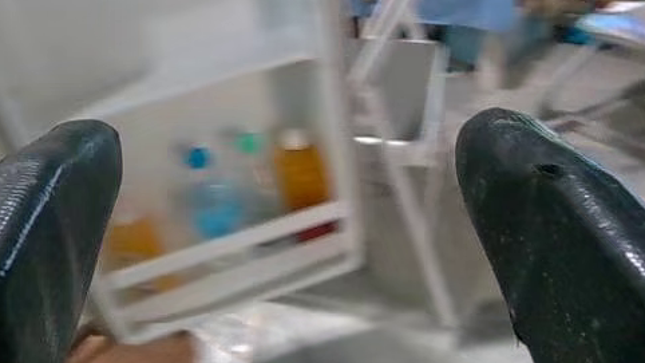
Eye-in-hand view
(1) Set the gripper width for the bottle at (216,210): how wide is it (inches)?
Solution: 2.4 inches
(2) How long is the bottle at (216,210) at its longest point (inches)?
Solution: 4.7 inches
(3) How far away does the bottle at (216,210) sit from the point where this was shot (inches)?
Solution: 26.9 inches
